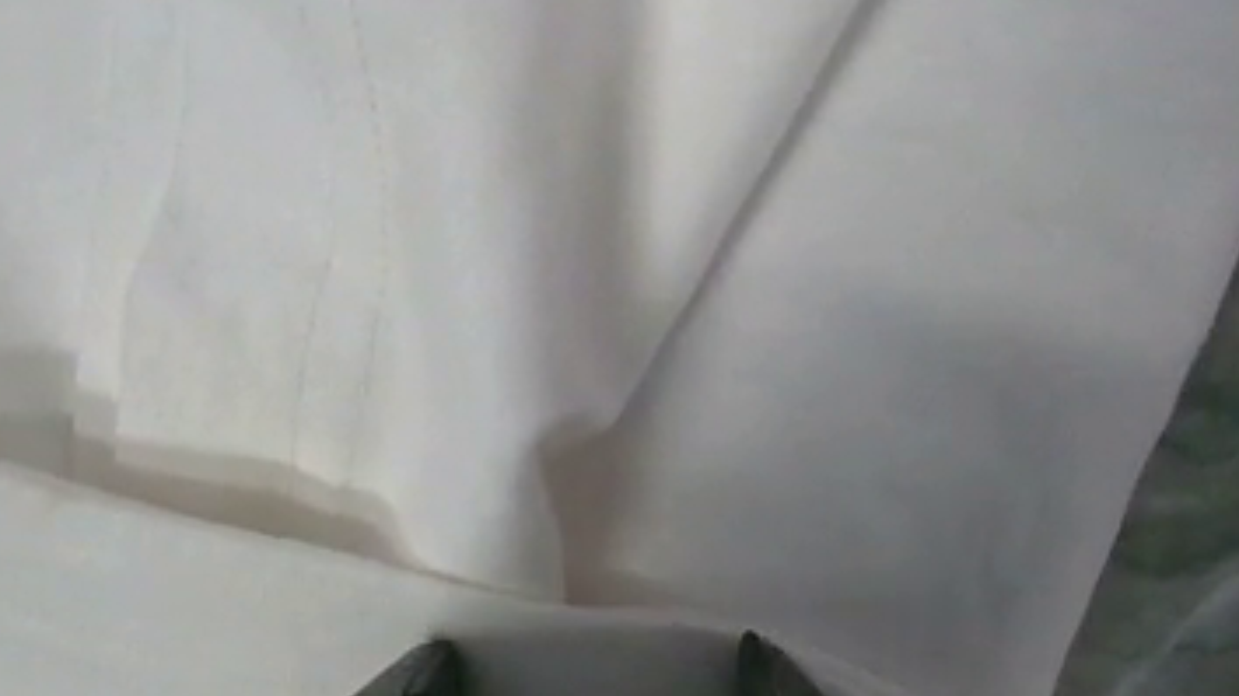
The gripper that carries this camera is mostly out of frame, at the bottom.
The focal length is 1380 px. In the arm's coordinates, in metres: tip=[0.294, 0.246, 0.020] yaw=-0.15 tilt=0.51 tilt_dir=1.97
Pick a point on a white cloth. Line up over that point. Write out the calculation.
White cloth: pixel (628, 162)
Going straight down, the gripper lands at: (595, 677)
Error right in the image ≈ 0.004 m
Error up in the image ≈ 0.055 m
Image right, in the arm's axes = (cos(yaw), sin(yaw)) = (cos(-0.15), sin(-0.15)) = (0.989, -0.149)
Image up, in the arm's axes = (-sin(yaw), cos(yaw)) = (0.149, 0.989)
Move = error right · image right + error up · image up = 0.004 · (0.989, -0.149) + 0.055 · (0.149, 0.989) = (0.012, 0.054) m
New position = tip + move = (0.294, 0.246) + (0.012, 0.054) = (0.306, 0.300) m
Distance to move = √(0.012² + 0.054²) = 0.055 m
Lined up before moving (within 0.02 m)? 0.055 ≥ 0.02, so no
